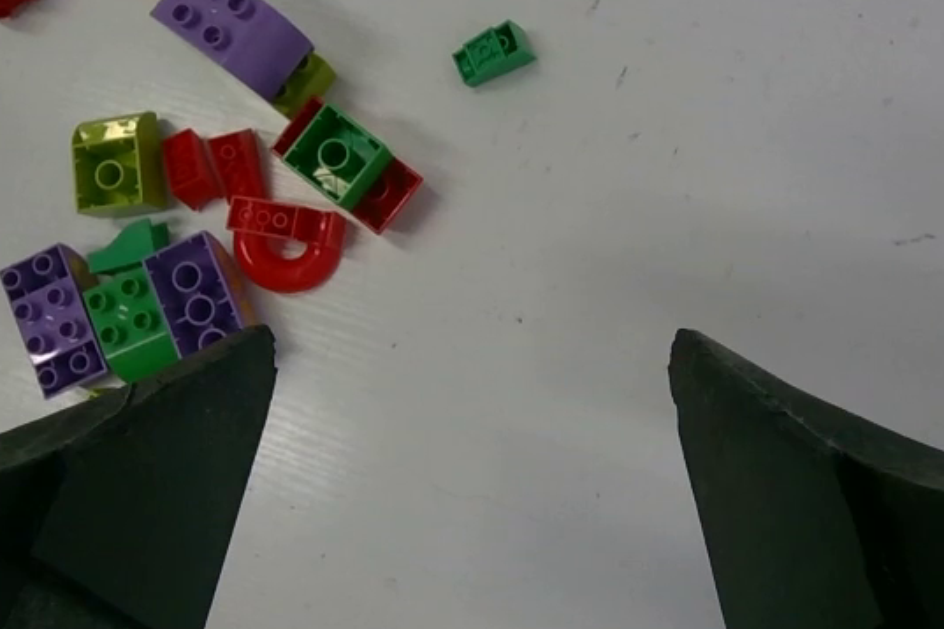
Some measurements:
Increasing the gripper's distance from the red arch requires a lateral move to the right.
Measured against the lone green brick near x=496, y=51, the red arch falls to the left in the image.
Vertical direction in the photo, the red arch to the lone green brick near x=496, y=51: up.
